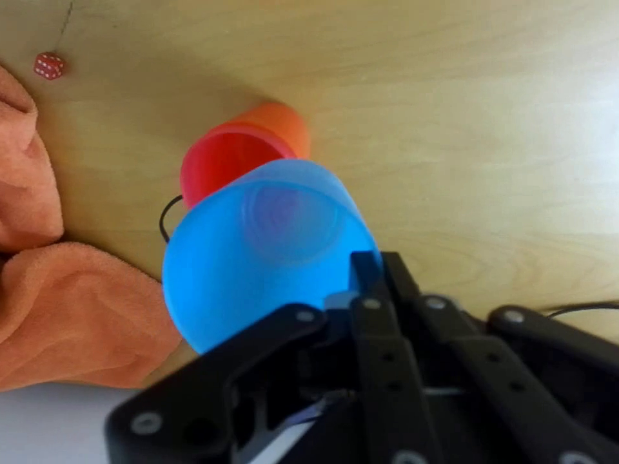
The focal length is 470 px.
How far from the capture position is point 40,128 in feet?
1.334

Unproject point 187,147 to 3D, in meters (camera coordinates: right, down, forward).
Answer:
(-0.103, -0.071, 0.395)

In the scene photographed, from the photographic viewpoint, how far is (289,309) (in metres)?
0.121

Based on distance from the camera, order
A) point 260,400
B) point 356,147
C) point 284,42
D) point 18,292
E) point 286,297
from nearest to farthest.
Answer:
point 260,400
point 286,297
point 284,42
point 356,147
point 18,292

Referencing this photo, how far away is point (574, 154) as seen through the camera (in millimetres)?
352

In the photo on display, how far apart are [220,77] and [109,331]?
26.8 centimetres

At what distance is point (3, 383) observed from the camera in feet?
1.366

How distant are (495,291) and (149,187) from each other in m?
0.318

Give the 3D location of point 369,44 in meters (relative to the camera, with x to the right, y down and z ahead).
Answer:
(0.042, -0.132, 0.335)

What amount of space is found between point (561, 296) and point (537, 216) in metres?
0.081

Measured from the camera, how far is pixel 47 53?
36.9cm

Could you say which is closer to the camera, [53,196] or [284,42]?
[284,42]

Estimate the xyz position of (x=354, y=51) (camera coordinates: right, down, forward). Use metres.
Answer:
(0.031, -0.128, 0.339)

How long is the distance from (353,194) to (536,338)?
0.287m

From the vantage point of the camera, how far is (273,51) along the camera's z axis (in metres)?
0.347

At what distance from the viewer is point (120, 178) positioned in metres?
0.420

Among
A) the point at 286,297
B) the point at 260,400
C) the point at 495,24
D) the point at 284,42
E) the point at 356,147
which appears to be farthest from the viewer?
the point at 356,147

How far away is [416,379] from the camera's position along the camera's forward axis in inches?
3.58

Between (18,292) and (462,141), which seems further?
(18,292)

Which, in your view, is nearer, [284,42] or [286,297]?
[286,297]

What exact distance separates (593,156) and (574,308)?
137mm

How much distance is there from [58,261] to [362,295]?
1.265 ft

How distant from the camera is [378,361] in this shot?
0.095 m
